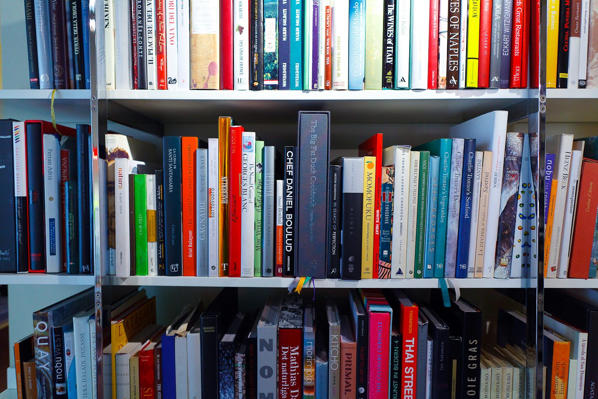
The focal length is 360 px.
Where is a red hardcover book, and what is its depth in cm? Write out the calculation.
Location: (234, 203)
Edges: (234, 276), (236, 126)
Size in the image = √((236 − 234)² + (276 − 126)²) = 150 px
Actual size ≈ 31.2 cm
Depth = focal length × actual size / size in the image = 360 × 31.2 / 150 = 74.9 cm
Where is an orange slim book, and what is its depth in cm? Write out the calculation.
Location: (188, 204)
Edges: (188, 137), (189, 275)
Size in the image = √((189 − 188)² + (275 − 137)²) = 138 px
Actual size ≈ 29.2 cm
Depth = focal length × actual size / size in the image = 360 × 29.2 / 138 = 76.2 cm
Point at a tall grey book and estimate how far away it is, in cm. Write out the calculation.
Location: (268, 212)
Edges: (268, 276), (269, 145)
Size in the image = √((269 − 268)² + (276 − 145)²) = 131 px
Actual size ≈ 27.6 cm
Depth = focal length × actual size / size in the image = 360 × 27.6 / 131 = 75.8 cm
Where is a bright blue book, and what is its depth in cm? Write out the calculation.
Location: (466, 207)
Edges: (461, 278), (471, 138)
Size in the image = √((471 − 461)² + (278 − 138)²) = 140 px
Actual size ≈ 29.0 cm
Depth = focal length × actual size / size in the image = 360 × 29.0 / 140 = 74.6 cm
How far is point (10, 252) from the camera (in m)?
0.774
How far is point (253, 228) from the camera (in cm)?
75.2
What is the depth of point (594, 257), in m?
0.771
